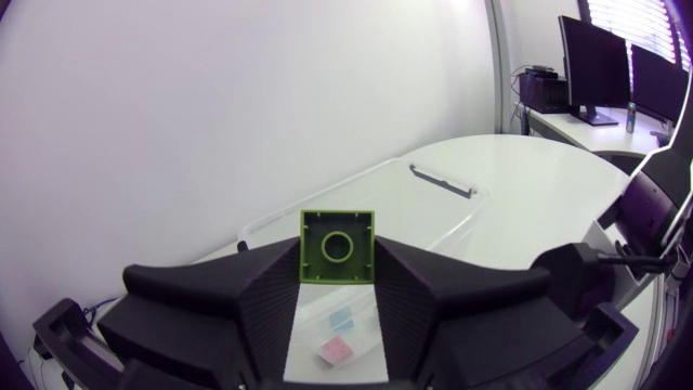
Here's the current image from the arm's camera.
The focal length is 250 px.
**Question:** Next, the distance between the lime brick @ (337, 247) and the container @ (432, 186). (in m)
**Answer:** 0.284

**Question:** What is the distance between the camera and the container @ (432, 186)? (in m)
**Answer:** 0.349

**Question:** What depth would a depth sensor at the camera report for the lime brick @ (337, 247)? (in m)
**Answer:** 0.105

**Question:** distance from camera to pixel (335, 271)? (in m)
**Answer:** 0.102

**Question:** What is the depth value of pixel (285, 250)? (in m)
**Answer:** 0.077

